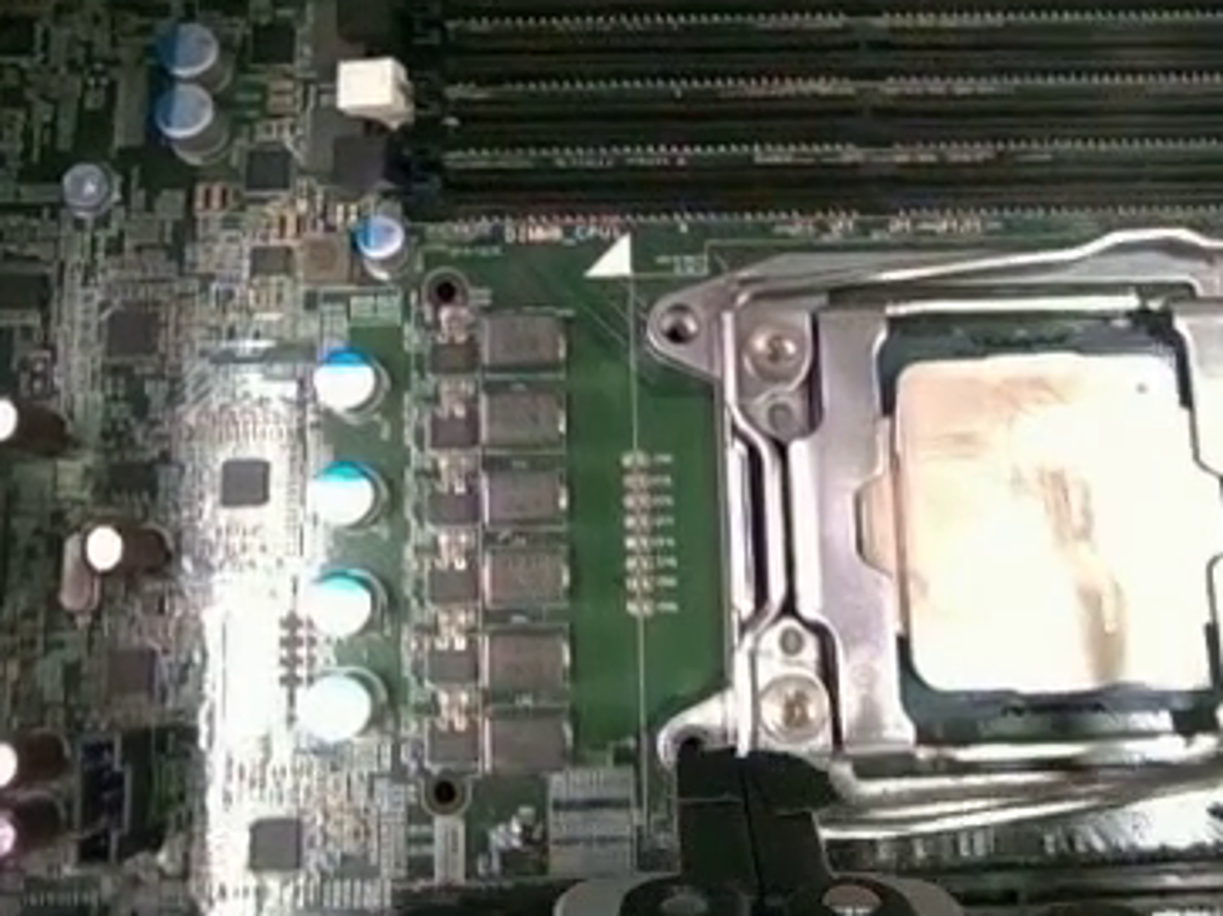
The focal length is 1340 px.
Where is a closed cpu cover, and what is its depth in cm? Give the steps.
Location: (806, 493)
Edges: (1013, 252), (1053, 817)
Span in pixels = √((1053 − 1013)² + (817 − 252)²) = 566 px
Physical span ≈ 7.5 cm
Distance = focal length × physical span ÷ span in pixels = 1340 × 7.5 ÷ 566 = 17.8 cm
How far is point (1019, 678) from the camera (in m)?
0.170
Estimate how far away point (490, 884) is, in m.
0.169
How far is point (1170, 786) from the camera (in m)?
0.173
